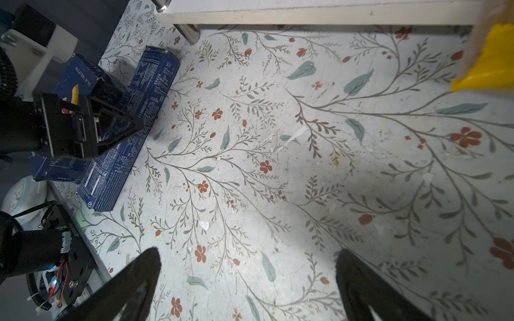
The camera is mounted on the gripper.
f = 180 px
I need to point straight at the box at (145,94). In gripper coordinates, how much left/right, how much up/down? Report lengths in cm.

Left 16.8 centimetres, then up 4.4 centimetres.

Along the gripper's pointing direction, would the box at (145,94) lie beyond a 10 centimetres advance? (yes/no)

Yes.

